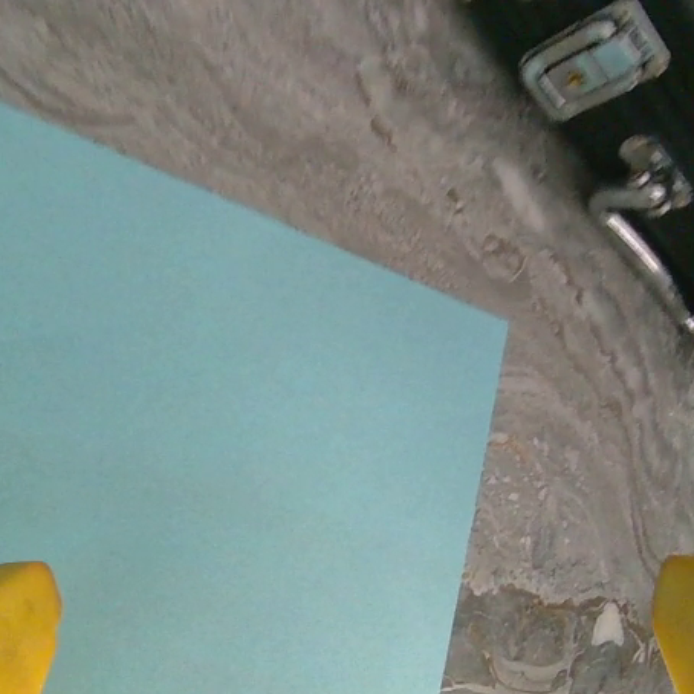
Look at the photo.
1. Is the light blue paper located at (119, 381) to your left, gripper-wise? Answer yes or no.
Yes.
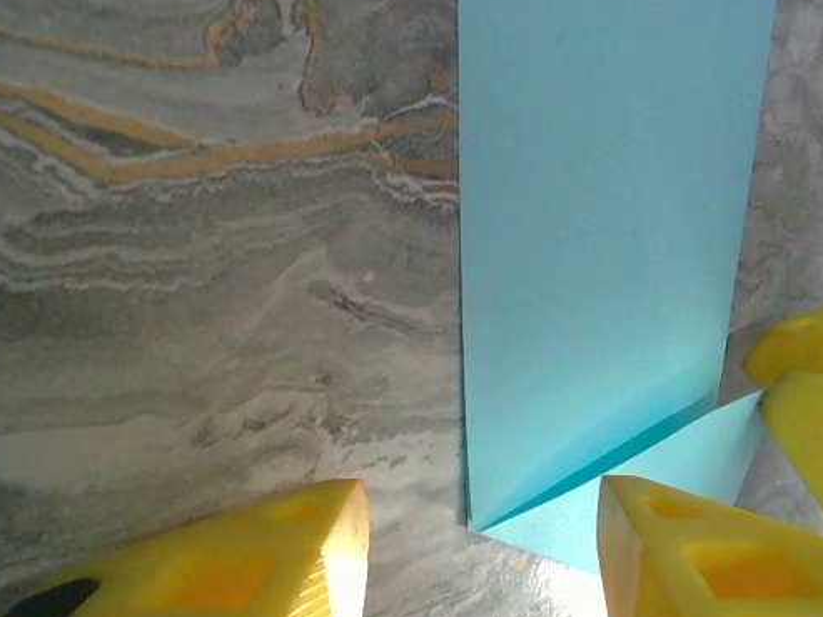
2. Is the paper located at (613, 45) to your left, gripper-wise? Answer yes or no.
No.
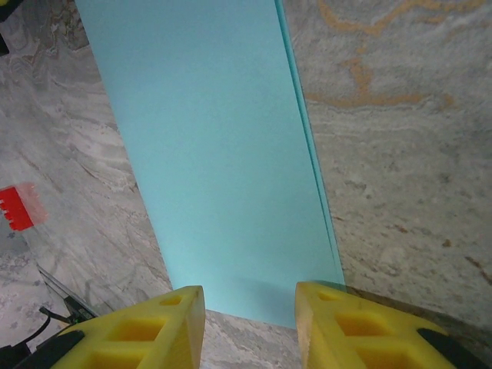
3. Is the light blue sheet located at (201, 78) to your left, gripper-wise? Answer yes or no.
Yes.
